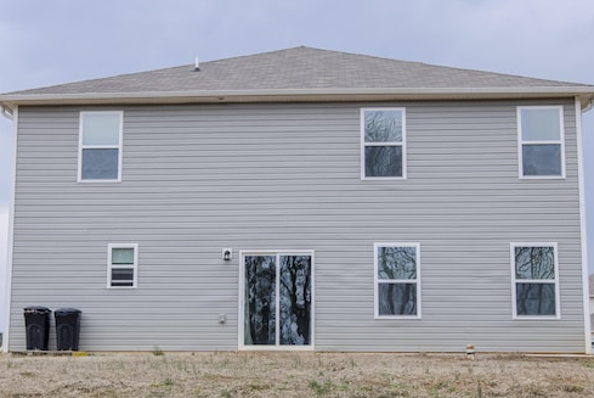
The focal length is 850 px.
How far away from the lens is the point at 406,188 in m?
15.4

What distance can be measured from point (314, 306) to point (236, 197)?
7.97 ft

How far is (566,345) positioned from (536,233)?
2032 mm

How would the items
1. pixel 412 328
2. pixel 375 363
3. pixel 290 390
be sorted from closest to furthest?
pixel 290 390 < pixel 375 363 < pixel 412 328

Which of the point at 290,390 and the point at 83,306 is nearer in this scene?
the point at 290,390

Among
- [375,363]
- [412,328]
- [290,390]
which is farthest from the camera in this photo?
[412,328]

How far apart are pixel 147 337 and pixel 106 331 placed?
0.76 m

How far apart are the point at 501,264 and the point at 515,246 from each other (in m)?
0.42

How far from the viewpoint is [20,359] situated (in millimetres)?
13192

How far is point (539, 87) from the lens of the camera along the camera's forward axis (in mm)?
15312

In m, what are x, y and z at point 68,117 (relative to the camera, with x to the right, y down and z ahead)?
(-4.29, -1.53, 15.94)

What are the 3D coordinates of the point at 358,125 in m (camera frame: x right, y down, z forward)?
(1.14, -1.34, 15.67)

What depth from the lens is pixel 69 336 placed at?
587 inches

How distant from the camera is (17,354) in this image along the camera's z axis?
48.7 feet

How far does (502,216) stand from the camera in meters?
15.3

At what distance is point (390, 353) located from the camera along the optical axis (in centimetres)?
1487

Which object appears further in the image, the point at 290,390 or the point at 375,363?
the point at 375,363

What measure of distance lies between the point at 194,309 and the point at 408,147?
4.88 m

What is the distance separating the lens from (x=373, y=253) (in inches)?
599

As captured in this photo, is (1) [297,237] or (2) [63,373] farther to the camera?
(1) [297,237]

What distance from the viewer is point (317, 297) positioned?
597 inches

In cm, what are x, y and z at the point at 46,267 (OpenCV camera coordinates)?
(-458, 124, 1548)

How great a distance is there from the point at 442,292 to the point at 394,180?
2193mm
